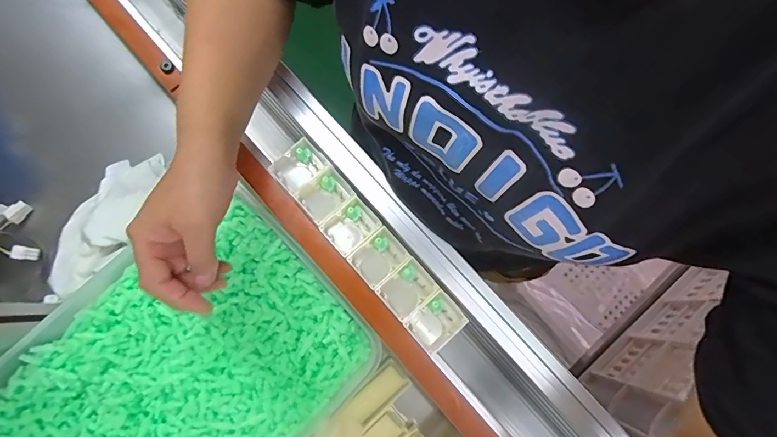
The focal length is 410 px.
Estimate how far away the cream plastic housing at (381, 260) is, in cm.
35.1
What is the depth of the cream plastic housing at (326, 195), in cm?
36.5
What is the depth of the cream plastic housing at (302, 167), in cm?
37.6
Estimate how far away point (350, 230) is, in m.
0.350
